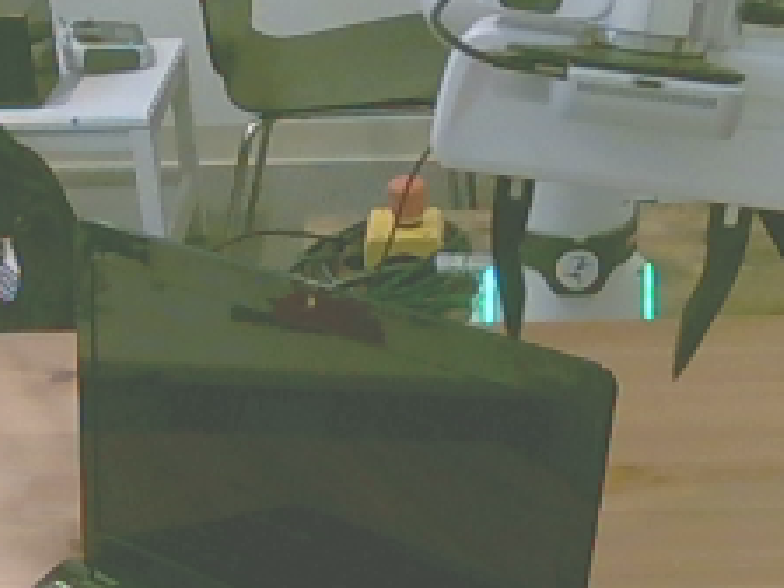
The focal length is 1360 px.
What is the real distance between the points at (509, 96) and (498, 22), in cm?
3.8
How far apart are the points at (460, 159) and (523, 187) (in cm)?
3.6
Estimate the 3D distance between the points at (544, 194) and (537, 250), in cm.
3.0
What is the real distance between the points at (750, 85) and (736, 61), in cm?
1.4
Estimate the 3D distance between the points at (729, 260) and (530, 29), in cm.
15.6
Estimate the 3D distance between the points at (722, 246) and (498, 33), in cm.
15.8
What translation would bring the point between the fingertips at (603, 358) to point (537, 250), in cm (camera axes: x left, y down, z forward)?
4.0, -5.5, -3.0
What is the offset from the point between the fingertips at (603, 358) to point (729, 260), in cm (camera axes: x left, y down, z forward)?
-5.7, -4.8, -4.2
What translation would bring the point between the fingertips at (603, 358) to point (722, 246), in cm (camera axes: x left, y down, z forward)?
-5.3, -5.5, -4.4
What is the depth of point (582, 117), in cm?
66.9
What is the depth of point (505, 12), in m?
0.640
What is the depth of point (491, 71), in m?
0.664
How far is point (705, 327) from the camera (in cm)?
71.0
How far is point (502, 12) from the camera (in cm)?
64.1
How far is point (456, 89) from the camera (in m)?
0.667
